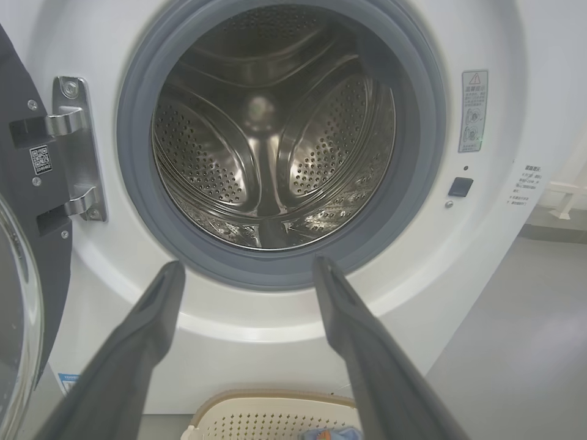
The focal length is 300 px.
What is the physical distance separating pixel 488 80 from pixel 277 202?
464mm

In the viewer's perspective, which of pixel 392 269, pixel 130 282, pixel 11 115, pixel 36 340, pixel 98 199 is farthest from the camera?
pixel 392 269

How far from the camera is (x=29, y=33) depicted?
20.7 cm

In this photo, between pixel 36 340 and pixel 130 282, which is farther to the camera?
pixel 130 282

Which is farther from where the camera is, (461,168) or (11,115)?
(461,168)

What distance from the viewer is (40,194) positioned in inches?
8.56

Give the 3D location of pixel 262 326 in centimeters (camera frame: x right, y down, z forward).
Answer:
(-4.5, 15.4, 42.5)

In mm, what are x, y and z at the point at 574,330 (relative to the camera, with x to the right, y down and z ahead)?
(812, 322, 917)

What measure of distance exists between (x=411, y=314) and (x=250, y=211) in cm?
41.0

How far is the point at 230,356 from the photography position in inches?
16.46

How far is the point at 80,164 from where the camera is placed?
0.269m

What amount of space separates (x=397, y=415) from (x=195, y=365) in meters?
0.432

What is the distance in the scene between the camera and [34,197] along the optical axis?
0.695ft

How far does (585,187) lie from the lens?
56.83 inches

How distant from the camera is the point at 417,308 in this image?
0.433 m

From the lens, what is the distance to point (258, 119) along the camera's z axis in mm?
627

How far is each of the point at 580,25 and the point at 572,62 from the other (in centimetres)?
3.1

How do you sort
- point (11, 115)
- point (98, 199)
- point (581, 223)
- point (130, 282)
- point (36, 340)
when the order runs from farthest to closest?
point (581, 223), point (130, 282), point (98, 199), point (11, 115), point (36, 340)

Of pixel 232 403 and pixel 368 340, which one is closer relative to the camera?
pixel 368 340

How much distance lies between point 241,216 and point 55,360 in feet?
1.443

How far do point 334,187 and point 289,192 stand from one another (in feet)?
0.330

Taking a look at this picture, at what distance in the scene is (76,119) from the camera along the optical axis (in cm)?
24.4

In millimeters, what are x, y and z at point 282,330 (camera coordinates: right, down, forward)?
(-16, 161, 429)
